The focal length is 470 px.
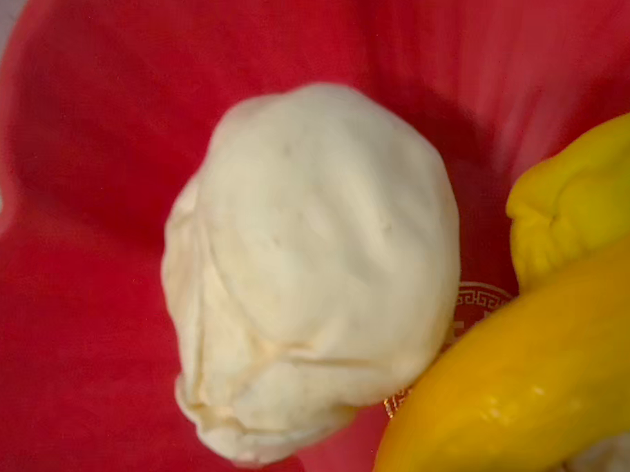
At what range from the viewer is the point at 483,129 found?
5.89 inches

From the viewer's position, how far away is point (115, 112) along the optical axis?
0.402 ft

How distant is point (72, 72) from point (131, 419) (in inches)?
2.93

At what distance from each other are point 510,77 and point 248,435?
4.70 inches

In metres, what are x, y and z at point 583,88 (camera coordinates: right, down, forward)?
(0.083, -0.044, 0.135)

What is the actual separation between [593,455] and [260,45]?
0.126 metres

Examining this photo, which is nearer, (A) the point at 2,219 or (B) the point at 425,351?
(B) the point at 425,351

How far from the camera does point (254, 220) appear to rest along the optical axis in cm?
9.0

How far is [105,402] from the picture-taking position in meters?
0.126

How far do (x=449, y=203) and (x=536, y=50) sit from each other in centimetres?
7.1

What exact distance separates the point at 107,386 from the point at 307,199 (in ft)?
0.238

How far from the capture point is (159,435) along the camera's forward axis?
131 mm

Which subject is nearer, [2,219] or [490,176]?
[2,219]

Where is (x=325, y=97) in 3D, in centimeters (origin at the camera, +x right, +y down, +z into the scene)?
(0.3, -2.4, 9.5)

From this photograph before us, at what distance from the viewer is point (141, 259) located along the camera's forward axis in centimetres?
12.9

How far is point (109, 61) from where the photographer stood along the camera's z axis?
120 millimetres

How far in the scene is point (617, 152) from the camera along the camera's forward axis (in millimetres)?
95

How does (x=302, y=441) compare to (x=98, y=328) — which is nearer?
(x=302, y=441)

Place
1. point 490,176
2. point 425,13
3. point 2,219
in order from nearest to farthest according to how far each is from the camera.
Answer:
point 2,219 < point 425,13 < point 490,176

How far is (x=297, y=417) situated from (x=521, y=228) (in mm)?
66

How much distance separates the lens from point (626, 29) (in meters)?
0.124

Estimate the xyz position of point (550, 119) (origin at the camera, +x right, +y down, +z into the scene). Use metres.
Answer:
(0.076, -0.036, 0.142)

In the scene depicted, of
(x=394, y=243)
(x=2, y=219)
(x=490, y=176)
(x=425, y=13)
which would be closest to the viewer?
(x=394, y=243)
